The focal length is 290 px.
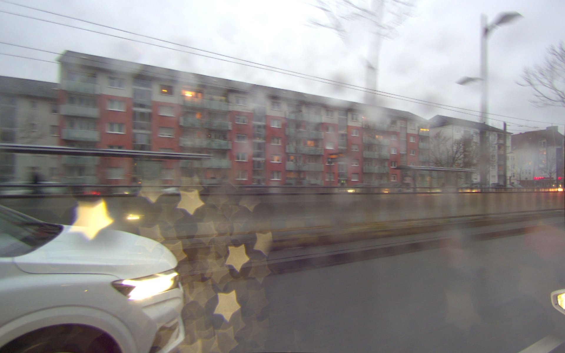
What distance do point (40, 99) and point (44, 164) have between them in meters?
7.72

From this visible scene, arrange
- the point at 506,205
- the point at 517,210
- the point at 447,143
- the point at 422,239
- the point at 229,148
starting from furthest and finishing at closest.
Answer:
the point at 447,143
the point at 229,148
the point at 517,210
the point at 506,205
the point at 422,239

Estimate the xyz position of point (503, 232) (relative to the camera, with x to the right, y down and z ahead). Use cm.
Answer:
(618, 145, 819)

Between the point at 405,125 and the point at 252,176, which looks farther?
the point at 405,125

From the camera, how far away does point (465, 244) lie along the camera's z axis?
665 centimetres

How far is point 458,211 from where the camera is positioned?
8657mm

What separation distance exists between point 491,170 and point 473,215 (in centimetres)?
8301

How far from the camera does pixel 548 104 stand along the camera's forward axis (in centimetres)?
1297

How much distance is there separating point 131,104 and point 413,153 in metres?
52.6

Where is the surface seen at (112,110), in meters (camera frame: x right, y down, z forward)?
(-20.54, -7.83, 34.65)

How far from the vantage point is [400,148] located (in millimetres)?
58717

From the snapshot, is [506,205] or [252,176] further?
[252,176]

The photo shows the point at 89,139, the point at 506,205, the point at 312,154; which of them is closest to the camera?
the point at 506,205

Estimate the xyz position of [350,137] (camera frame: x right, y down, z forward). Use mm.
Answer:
(11865, -7188, 52485)

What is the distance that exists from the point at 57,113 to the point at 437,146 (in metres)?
72.5

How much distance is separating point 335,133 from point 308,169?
26.1ft

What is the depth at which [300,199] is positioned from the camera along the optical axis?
19.8 ft

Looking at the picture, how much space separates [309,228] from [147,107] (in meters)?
36.4

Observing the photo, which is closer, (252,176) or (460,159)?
(252,176)

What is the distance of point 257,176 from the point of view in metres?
43.8

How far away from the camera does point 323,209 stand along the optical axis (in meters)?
6.26

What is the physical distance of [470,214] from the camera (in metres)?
8.98

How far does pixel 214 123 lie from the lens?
133 ft
